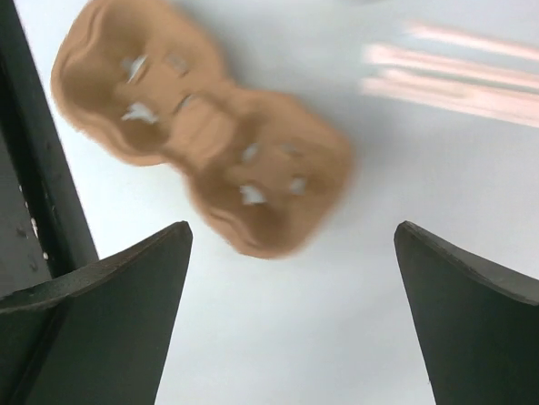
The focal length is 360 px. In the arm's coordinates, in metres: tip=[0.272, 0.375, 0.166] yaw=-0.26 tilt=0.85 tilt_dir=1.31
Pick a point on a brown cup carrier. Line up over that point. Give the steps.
Brown cup carrier: pixel (204, 123)
Where the gripper would land: (294, 205)
Offset right in the picture ≈ -0.060 m
Offset up in the picture ≈ 0.058 m
Picture right, in the arm's axes = (cos(yaw), sin(yaw)) = (cos(-0.26), sin(-0.26)) = (0.966, -0.257)
Picture up, in the arm's axes = (-sin(yaw), cos(yaw)) = (0.257, 0.966)
Move = offset right × picture right + offset up × picture up = -0.060 × (0.966, -0.257) + 0.058 × (0.257, 0.966) = (-0.043, 0.071) m
New position = tip + move = (0.272, 0.375) + (-0.043, 0.071) = (0.229, 0.446) m
Distance to move = √((-0.043)² + 0.071²) = 0.083 m
Lined up before moving (within 0.02 m)? 0.083 ≥ 0.02, so no
